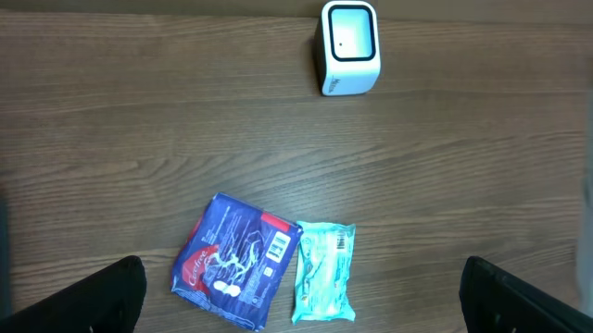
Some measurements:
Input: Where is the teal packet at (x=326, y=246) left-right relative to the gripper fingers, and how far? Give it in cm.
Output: Right: 3.8 cm
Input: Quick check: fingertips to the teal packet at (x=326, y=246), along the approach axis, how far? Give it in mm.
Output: 243 mm
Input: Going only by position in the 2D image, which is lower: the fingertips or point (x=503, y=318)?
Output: Point (x=503, y=318)
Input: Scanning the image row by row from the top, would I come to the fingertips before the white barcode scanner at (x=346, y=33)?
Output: No
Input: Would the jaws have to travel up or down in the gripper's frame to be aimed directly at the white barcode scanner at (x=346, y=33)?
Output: Up
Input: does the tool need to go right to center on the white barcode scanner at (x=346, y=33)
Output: Yes
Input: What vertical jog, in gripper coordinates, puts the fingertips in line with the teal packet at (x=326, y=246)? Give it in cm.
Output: Down: 19.9 cm
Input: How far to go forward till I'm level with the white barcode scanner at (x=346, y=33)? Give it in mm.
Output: 421 mm
